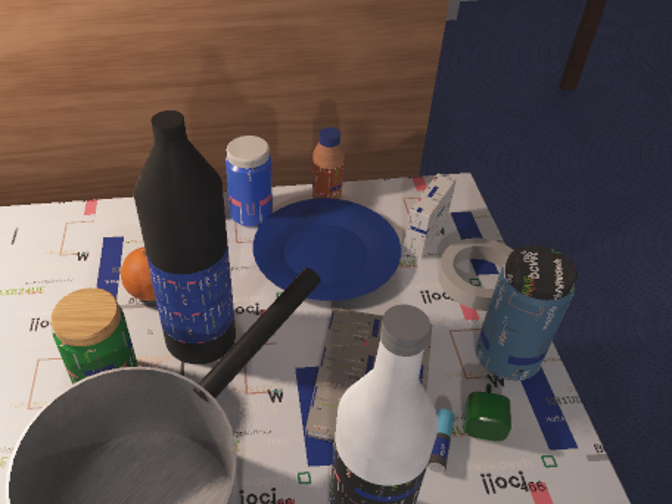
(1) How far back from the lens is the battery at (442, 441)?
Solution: 69.3 cm.
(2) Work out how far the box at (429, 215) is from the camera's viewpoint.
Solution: 85.6 cm.
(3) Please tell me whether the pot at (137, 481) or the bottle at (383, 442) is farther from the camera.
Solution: The pot.
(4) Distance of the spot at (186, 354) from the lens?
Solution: 74.9 cm.
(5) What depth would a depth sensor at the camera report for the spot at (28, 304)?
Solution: 81.0 cm.
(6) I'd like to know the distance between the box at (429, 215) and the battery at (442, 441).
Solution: 28.9 cm.
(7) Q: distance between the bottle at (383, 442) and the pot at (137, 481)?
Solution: 30.4 cm.
